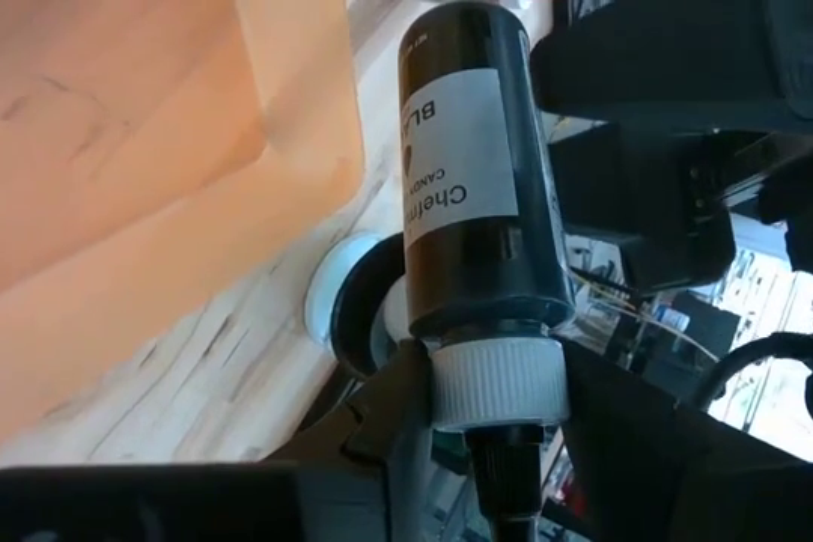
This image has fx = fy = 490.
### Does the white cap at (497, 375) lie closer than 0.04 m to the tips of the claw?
Yes.

